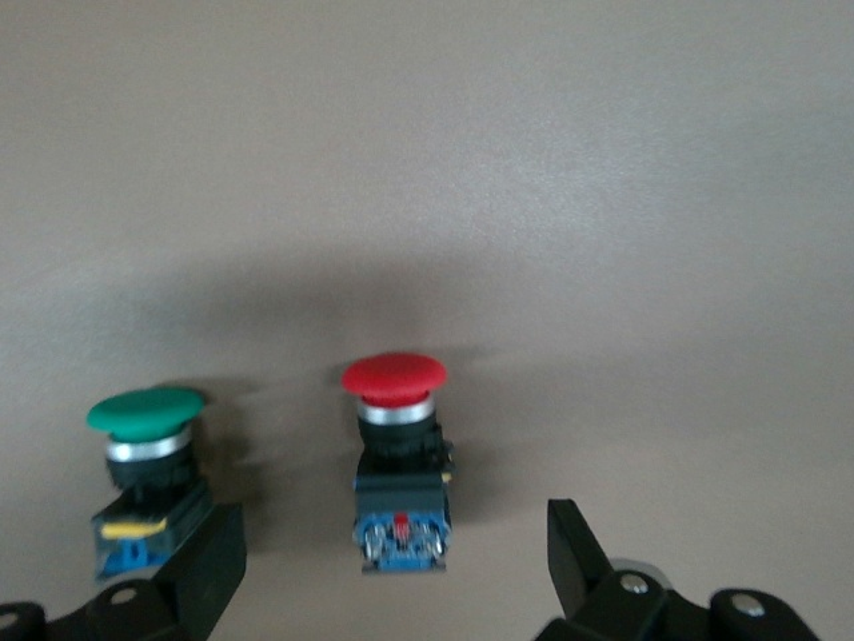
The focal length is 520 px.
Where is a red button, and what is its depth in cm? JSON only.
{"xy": [398, 379], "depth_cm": 18.8}
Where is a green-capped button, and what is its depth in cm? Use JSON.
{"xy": [143, 414], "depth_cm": 18.7}
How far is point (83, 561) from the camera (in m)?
0.224
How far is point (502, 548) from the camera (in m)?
0.225
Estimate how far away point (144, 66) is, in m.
0.194
